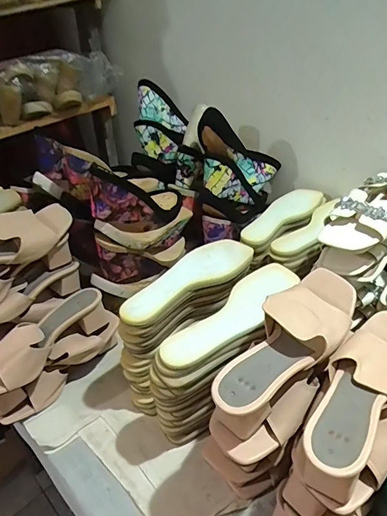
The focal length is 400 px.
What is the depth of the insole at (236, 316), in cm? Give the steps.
Opposite edges: (168, 368), (291, 272)
Real span ≈ 21.7 cm
Apparent span = √((291 − 168)² + (368 − 272)²) = 156 px
Depth = focal length × real span ÷ apparent span = 400 × 21.7 ÷ 156 = 55.6 cm
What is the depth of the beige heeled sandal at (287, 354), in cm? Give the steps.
Opposite edges: (344, 279), (216, 410)
Real span ≈ 21.5 cm
Apparent span = √((344 − 216)² + (410 − 279)²) = 183 px
Depth = focal length × real span ÷ apparent span = 400 × 21.5 ÷ 183 = 47.0 cm
